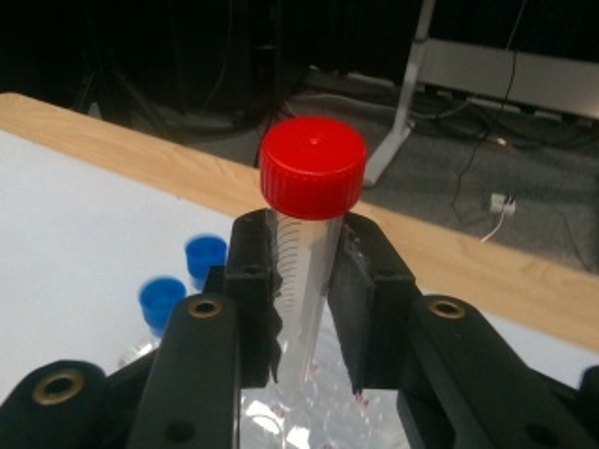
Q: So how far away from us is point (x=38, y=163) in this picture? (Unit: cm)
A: around 38.9 centimetres
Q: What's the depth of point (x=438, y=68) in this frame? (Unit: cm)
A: around 147.8 centimetres
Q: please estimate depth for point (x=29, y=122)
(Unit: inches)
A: around 19.3 inches
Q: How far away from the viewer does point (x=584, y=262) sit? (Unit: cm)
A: around 122.7 centimetres
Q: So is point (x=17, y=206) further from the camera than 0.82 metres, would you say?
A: no
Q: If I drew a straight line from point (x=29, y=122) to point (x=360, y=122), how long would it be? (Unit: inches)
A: around 57.2 inches
